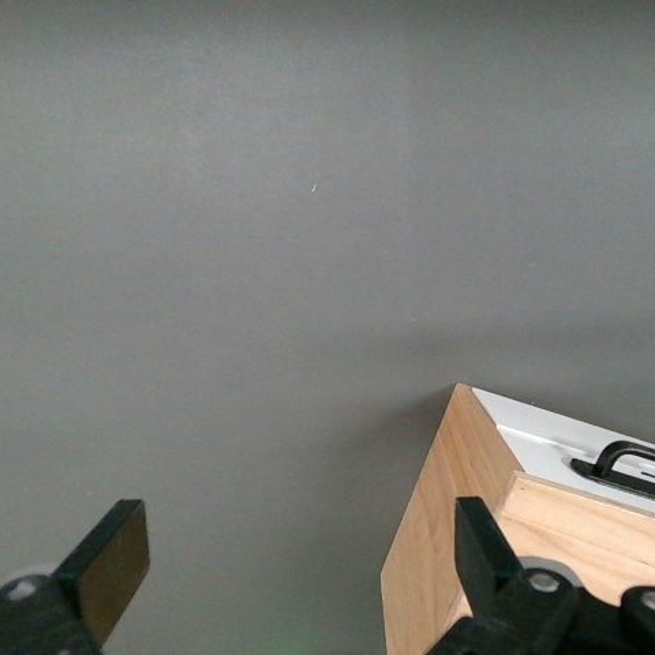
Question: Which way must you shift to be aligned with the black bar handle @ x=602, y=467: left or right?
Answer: I'd say right.

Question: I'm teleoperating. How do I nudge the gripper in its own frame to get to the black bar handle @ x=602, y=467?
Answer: It's 221 mm to the right, 66 mm down and 247 mm forward.

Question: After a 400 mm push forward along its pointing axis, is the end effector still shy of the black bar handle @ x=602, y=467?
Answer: No.

